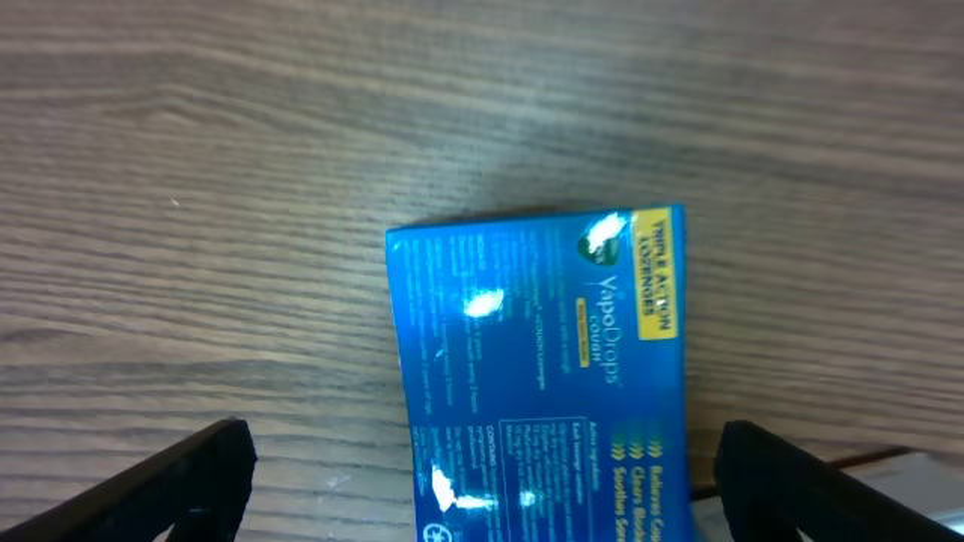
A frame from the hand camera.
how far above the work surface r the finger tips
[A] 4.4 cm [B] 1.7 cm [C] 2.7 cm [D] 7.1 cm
D
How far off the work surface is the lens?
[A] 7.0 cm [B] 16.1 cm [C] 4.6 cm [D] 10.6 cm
B
